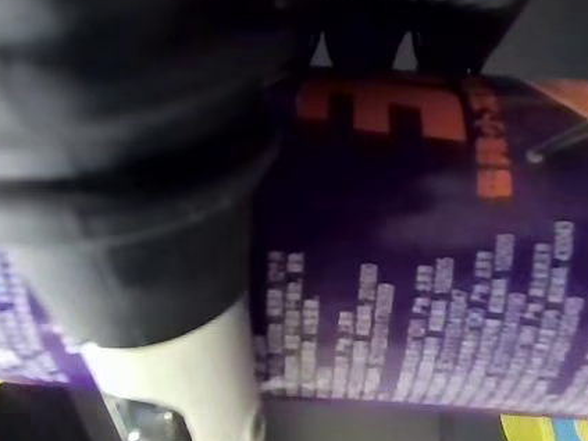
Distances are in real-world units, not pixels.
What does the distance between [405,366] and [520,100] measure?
5.7 cm

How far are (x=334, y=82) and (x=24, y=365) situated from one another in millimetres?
86

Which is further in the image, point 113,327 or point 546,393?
point 546,393

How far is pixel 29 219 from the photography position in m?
0.05

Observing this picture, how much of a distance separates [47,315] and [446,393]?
0.263 ft

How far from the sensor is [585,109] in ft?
0.27

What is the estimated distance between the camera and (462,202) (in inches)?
2.90

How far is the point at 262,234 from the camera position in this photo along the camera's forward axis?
0.243 feet

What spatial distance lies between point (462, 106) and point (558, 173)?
0.02 m

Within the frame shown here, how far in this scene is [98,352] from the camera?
0.07 metres

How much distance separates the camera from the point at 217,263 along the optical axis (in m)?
0.06

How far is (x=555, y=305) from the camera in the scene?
0.07 metres

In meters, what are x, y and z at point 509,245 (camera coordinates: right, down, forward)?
(0.037, 0.004, 0.073)

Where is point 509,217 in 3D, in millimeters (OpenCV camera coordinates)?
(37, 0, 73)

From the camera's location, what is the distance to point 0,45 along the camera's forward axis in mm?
42

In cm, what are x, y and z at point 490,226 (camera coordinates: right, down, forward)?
(3.4, 0.1, 7.3)

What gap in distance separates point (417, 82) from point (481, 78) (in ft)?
0.04

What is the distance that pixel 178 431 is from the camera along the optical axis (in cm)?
7.0

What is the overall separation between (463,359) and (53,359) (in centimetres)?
8.1
